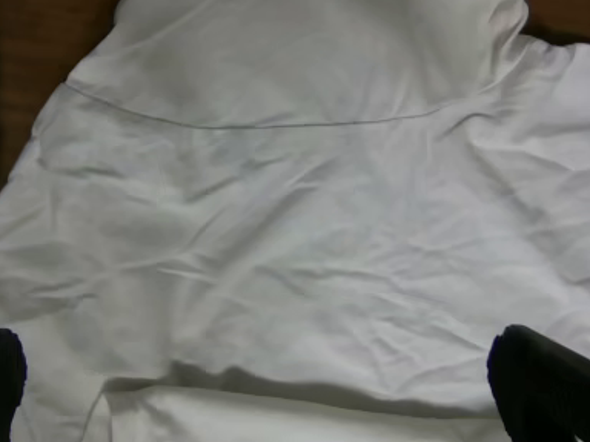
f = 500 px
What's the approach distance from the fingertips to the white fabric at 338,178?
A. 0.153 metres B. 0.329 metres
A
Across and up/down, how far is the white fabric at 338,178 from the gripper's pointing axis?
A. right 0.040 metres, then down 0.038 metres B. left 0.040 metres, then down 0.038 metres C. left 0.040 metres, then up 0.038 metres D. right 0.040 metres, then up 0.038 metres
A
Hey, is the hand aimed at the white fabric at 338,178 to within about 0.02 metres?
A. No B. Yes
A
